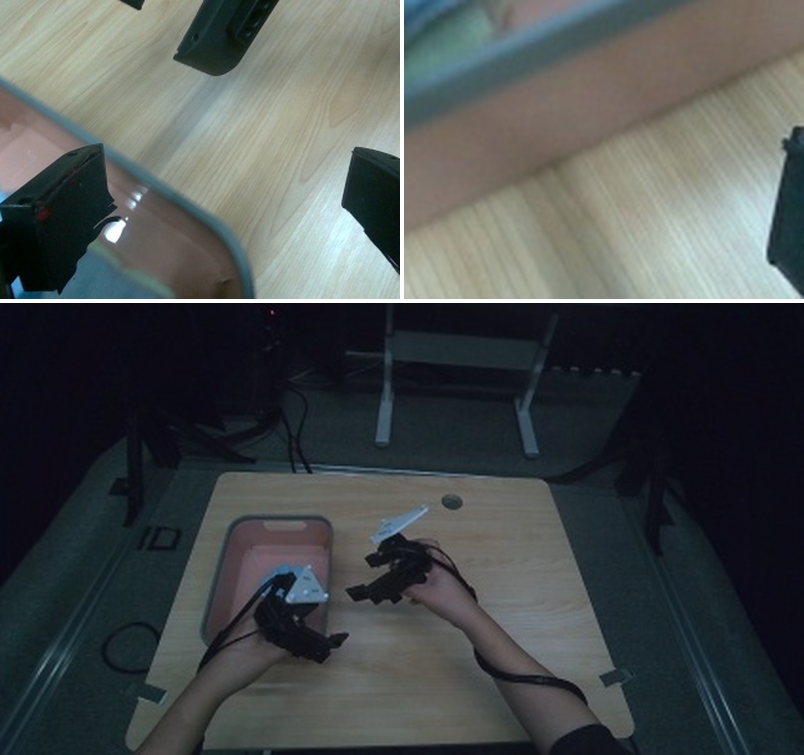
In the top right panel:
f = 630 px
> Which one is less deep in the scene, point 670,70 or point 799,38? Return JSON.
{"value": "point 670,70"}
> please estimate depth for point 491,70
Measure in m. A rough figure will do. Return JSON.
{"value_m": 0.15}
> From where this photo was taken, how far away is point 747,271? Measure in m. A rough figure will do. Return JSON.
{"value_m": 0.22}
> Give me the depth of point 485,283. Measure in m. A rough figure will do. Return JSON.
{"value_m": 0.21}
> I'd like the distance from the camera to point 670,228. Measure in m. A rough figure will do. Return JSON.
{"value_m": 0.22}
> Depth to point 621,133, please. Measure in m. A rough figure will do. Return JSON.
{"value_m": 0.24}
